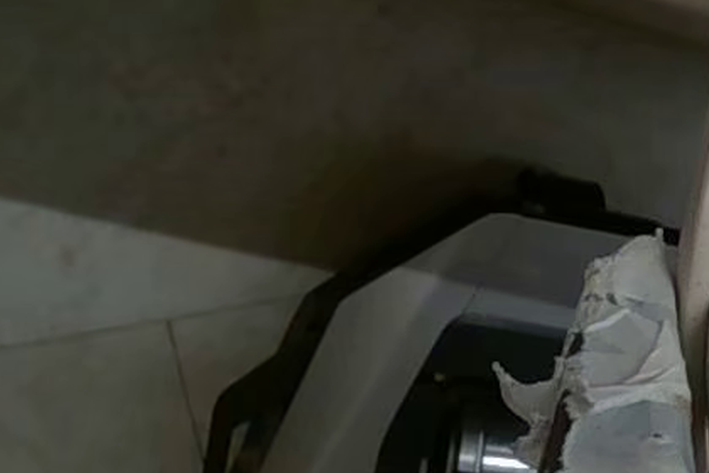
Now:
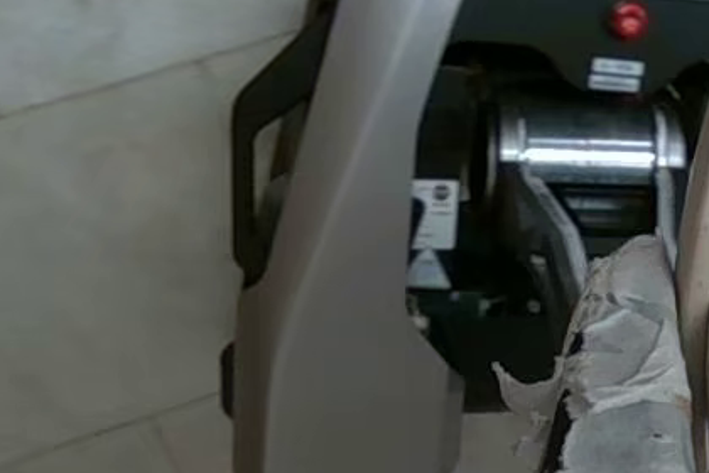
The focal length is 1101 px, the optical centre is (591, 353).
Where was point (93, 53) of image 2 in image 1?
[68, 305]
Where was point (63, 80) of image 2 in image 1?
[35, 326]
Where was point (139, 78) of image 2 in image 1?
[107, 331]
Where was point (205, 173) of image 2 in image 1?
[156, 420]
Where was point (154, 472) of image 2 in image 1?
out of view
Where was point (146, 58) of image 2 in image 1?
[116, 314]
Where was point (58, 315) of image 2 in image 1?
out of view
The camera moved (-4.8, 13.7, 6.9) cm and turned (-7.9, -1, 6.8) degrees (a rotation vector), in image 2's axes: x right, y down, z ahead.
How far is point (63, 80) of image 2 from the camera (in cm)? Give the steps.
Same point in image 1: (35, 326)
Lens distortion: small
Corrected for the turn = (35, 326) rotated by (7.9, 1, -6.8) degrees = (46, 239)
Parallax in y = 239 - 80 = 159 px
Pixels from centre = 239 - 353 = -114 px
Depth = (focal length · move down - pixels from centre · move ahead) / parallax = (1101 · 13.7 - (-114) · 6.9) / 159 = (15083.7 - (-786.6)) / 159 = 15870.3 / 159 = 99.8 cm
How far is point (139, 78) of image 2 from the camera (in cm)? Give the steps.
Same point in image 1: (107, 331)
Lens distortion: small
Corrected for the turn = (107, 331) rotated by (7.9, 1, -6.8) degrees = (117, 236)
Parallax in y = 236 - 78 = 158 px
Pixels from centre = 236 - 353 = -117 px
Depth = (focal length · move down - pixels from centre · move ahead) / parallax = (1101 · 13.7 - (-117) · 6.9) / 158 = (15083.7 - (-807.3)) / 158 = 15891 / 158 = 100.6 cm
